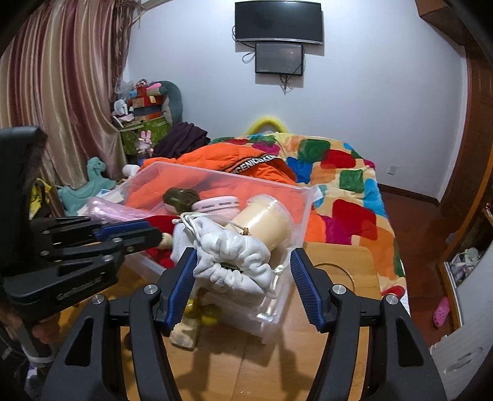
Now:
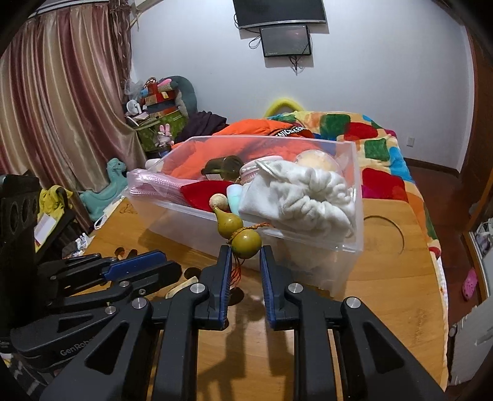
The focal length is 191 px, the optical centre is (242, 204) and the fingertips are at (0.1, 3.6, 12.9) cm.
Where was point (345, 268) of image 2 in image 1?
[266, 329]
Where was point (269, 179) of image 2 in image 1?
[193, 237]
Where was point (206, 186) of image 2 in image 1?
[155, 222]
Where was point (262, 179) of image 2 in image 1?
[186, 236]
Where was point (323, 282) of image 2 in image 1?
[253, 331]
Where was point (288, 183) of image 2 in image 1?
[201, 248]
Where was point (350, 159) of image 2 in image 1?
[303, 205]
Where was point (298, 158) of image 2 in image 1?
[248, 202]
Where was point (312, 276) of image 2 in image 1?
[240, 325]
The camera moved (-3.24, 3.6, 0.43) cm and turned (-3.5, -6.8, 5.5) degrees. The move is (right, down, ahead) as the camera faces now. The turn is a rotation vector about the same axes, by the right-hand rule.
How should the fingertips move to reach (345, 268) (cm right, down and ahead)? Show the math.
In image 1: (266, 329)
Lens distortion: too large to triangulate
Estimated depth ~ 11.2 cm
Right of the camera ~ 7.0 cm
Down from the camera ~ 4.3 cm
From the fingertips = (right, down, depth) - fingertips = (7.0, 4.3, 11.2) - (0.1, 3.6, 12.9) = (6.9, 0.7, -1.7) cm
If I closed now, would that point be between the fingertips? no
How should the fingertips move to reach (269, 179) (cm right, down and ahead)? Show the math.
In image 1: (193, 237)
Lens distortion: small
Without the rotation = (193, 237) rotated by (3.5, 6.8, -5.5) degrees = (220, 228)
Shift in x = 220 - 269 = -49 px
Pixels from centre = 220 - 242 = -22 px
Depth = (focal length * move right - pixels from centre * move ahead) / shift = (191 * (-3.24) - (-22) * 0.43) / (-49) = (-618.84 - (-9.46)) / (-49) = -609.38 / (-49) = 12.4 cm
Right of the camera = (x - centre x) * depth / focal length = (269 - 242) * 12.4 / 191 = 1.8 cm
Down from the camera = (y - centre y) * depth / focal length = (179 - 204) * 12.4 / 191 = -1.6 cm
From the fingertips = (right, down, depth) - fingertips = (1.8, -1.6, 12.4) - (0.1, 3.6, 12.9) = (1.7, -5.2, -0.5) cm
If I closed now, would that point be between the fingertips? no
